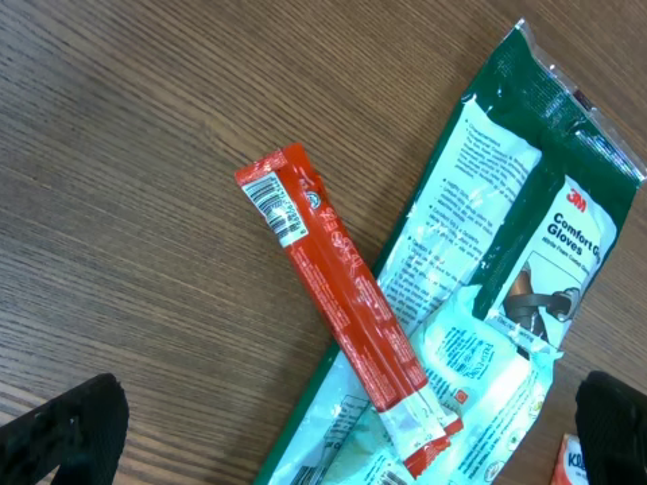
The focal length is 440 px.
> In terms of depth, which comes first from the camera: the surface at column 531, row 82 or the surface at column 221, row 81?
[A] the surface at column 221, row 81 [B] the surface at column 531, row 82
A
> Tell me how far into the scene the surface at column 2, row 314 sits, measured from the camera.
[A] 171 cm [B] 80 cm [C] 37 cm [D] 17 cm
D
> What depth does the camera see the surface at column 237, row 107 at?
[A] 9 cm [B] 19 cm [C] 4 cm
B
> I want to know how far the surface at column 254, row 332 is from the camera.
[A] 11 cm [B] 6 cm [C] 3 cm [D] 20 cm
D
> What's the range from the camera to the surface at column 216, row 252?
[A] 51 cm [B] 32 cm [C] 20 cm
C
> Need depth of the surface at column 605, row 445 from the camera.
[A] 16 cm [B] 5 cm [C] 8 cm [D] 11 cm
C
